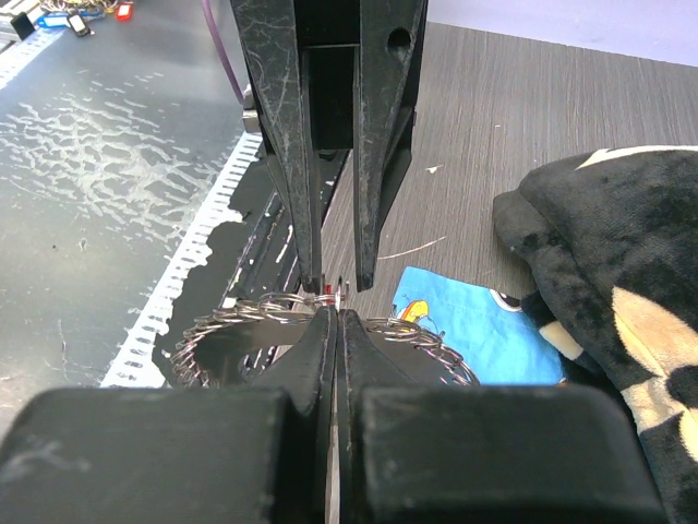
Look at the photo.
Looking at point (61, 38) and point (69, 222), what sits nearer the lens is point (69, 222).
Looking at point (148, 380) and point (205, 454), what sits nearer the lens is point (205, 454).
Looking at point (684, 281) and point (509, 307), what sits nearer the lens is point (684, 281).
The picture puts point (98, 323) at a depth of 38.5 cm.
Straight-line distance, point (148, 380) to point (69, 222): 20.5 cm.
